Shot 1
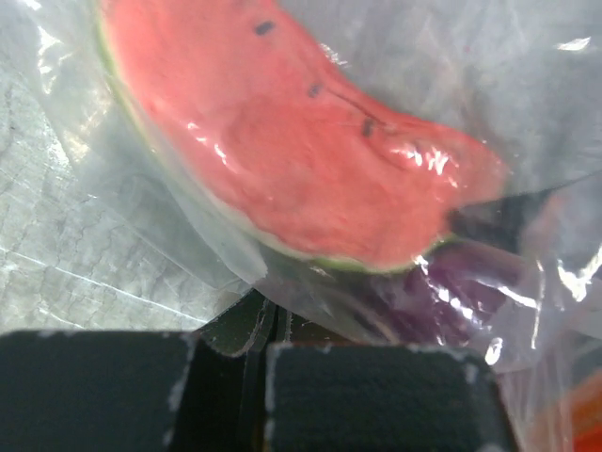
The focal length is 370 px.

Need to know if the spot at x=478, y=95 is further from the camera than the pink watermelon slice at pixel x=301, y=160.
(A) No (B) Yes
(B)
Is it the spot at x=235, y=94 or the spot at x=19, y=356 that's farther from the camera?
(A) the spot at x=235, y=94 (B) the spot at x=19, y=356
(A)
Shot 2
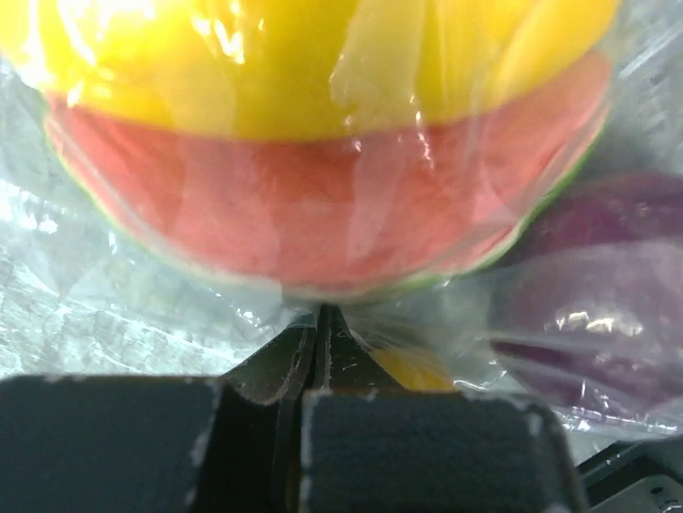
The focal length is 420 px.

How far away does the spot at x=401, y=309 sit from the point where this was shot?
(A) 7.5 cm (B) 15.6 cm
(B)
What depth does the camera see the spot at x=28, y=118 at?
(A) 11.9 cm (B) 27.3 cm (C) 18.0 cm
(A)
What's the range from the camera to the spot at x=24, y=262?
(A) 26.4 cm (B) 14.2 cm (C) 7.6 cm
(B)
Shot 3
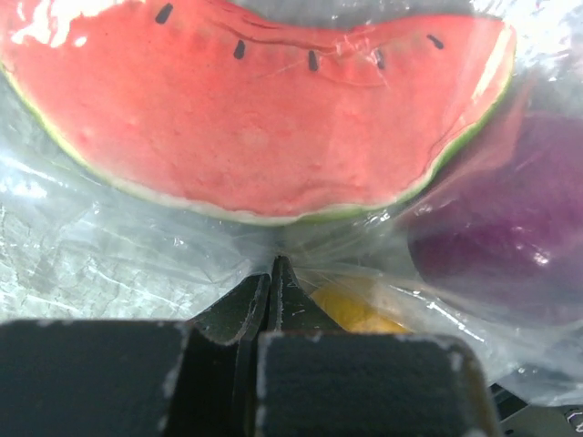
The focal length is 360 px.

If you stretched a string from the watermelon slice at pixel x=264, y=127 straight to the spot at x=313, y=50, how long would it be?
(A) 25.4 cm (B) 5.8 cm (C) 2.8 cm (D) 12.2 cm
(C)
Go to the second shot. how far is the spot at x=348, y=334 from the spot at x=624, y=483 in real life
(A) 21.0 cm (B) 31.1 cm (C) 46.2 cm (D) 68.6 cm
(A)
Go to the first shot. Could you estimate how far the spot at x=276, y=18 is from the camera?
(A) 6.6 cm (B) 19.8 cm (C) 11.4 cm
(C)
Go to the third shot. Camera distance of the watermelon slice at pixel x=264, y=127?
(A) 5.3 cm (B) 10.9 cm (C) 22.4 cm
(B)
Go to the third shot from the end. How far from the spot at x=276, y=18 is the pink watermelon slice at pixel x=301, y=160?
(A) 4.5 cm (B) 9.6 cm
(A)
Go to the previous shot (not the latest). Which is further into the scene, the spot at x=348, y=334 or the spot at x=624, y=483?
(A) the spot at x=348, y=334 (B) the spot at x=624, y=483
(B)
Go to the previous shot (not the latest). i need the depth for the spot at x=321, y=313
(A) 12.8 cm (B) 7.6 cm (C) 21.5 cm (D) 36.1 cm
(A)
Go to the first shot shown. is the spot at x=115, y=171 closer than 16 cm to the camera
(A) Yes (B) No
(A)
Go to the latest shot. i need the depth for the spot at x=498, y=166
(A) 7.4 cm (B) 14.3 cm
(B)
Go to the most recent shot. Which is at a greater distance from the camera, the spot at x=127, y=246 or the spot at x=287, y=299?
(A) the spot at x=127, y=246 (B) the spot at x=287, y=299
(A)
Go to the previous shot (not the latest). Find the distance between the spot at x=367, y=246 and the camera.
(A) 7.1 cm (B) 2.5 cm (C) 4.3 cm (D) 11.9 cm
(D)
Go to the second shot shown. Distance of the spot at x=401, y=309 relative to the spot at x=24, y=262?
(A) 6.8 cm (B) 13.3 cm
(B)
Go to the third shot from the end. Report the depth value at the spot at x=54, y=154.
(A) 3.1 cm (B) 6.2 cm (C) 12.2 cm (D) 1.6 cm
(C)
